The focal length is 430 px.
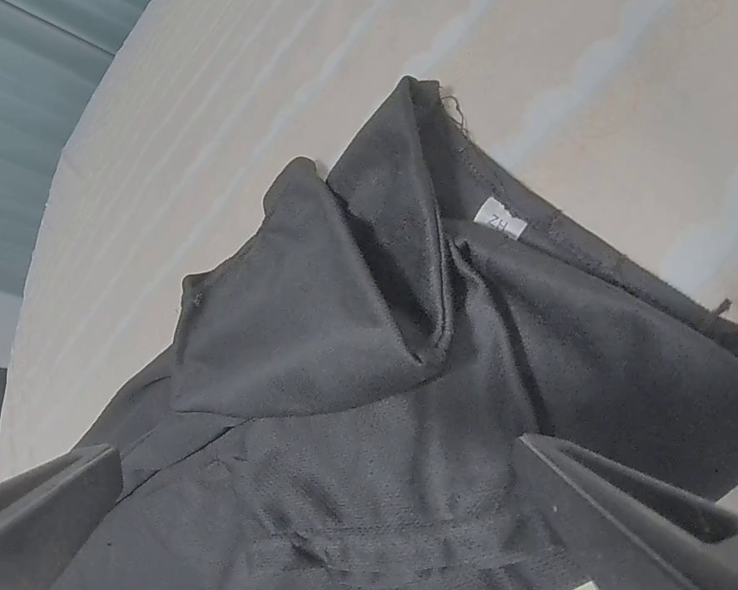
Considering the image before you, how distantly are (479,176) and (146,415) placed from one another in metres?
0.279

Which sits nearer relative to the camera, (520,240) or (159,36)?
(520,240)

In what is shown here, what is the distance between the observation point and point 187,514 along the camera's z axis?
0.234 meters

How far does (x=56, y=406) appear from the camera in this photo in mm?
499

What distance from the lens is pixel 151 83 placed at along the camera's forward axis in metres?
0.591

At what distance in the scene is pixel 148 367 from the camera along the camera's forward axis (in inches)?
12.18

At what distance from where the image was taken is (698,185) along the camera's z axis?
11.8 centimetres

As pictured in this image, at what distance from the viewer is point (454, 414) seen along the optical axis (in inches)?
5.88

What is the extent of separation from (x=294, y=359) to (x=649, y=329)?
0.431ft

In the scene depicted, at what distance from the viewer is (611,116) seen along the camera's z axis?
0.461 ft

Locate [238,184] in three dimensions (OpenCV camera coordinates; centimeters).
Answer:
(-9.6, -8.1, 30.1)

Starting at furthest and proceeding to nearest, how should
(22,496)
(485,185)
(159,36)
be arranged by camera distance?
1. (159,36)
2. (485,185)
3. (22,496)

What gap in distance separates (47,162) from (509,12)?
2.000 metres

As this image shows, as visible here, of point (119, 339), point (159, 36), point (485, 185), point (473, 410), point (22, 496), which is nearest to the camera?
point (22, 496)

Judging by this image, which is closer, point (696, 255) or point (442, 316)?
point (696, 255)

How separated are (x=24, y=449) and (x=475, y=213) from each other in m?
0.817

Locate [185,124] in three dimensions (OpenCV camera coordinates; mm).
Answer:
(-199, -184, 418)

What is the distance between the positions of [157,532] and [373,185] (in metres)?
0.258

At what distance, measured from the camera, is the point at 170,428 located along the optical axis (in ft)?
0.835

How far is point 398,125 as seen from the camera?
0.177m

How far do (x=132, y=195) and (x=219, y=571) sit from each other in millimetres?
441

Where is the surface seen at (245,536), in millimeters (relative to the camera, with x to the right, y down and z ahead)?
(-58, 123, 201)
